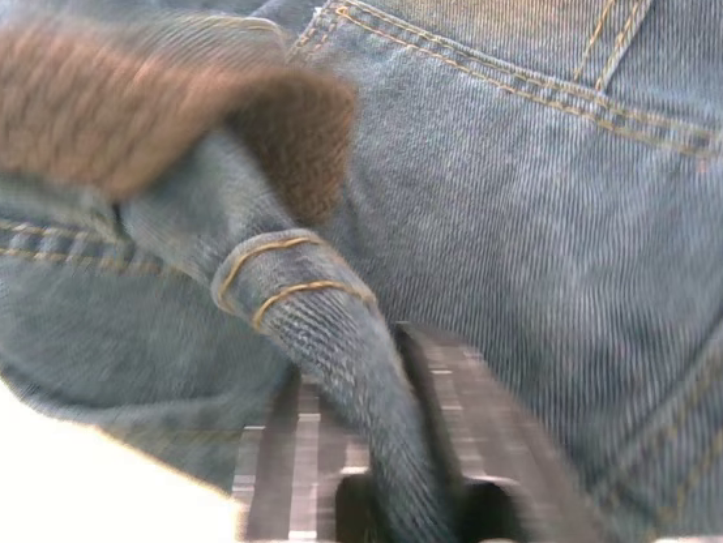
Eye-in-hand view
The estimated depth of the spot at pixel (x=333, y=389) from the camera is 65 millimetres.
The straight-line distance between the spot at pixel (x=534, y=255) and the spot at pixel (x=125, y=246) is 85 millimetres.
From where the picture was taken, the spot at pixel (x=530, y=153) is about 116 millimetres away.
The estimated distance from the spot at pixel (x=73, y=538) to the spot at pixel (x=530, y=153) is 133 millimetres.
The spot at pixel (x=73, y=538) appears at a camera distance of 108 millimetres.
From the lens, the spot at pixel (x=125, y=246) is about 105 millimetres away.
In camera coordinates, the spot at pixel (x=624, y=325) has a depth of 94 millimetres.
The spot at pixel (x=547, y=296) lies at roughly 100 millimetres from the camera.
